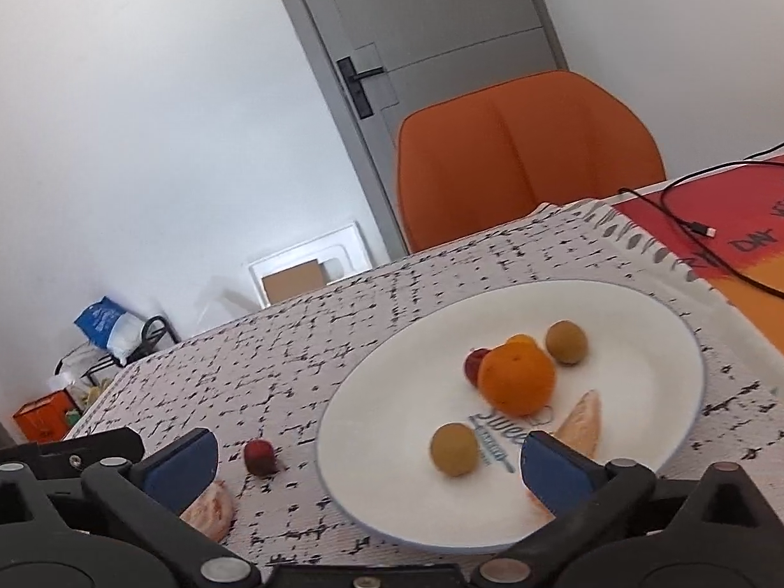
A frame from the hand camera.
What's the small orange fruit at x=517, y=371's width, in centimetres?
I'd put it at 4cm.
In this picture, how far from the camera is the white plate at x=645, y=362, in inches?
It's 9in away.
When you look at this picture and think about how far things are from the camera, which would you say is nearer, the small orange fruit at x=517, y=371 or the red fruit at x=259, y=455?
The small orange fruit is the nearer one.
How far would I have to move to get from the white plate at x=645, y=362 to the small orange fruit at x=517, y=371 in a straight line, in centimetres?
About 7cm.
